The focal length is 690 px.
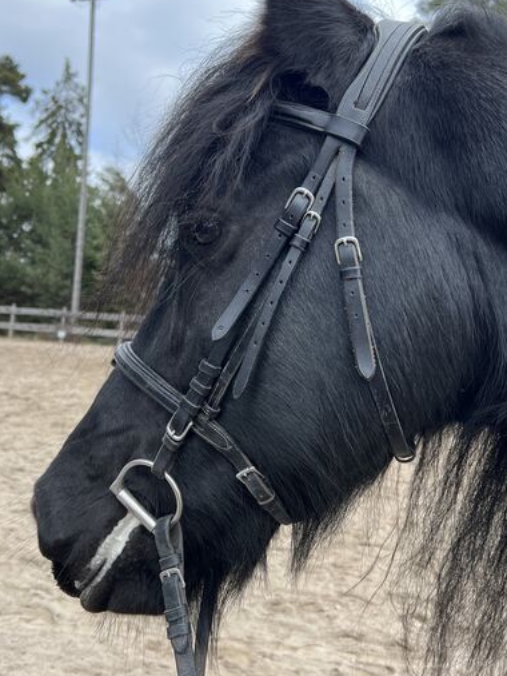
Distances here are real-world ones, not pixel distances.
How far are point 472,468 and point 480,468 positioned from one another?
3 cm

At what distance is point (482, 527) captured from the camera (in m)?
1.95

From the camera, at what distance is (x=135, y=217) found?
175cm

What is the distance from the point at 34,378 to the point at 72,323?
38.8 feet

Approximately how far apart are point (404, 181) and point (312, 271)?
0.99 feet

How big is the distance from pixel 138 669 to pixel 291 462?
2526 mm

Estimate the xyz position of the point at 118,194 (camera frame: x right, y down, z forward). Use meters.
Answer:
(-0.49, -0.52, 2.50)

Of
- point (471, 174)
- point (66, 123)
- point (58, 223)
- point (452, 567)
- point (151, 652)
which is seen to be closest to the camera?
point (471, 174)

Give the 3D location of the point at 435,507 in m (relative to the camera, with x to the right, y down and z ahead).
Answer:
(0.54, 0.50, 2.06)

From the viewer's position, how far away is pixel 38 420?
956cm

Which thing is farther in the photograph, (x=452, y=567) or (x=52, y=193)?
(x=52, y=193)

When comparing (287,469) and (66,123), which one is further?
(66,123)

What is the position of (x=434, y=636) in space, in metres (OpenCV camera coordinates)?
(0.57, 0.94, 2.23)

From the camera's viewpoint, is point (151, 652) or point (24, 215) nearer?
point (151, 652)

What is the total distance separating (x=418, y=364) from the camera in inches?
60.0

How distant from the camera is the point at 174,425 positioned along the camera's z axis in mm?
1543

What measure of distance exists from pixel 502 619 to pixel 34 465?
5985 mm

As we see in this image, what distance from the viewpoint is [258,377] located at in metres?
1.53

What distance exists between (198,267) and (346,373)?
41cm

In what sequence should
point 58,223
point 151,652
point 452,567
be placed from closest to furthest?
point 452,567, point 151,652, point 58,223

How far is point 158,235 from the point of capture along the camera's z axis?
5.46ft

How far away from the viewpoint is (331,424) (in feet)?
5.04

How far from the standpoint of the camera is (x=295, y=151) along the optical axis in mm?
1597
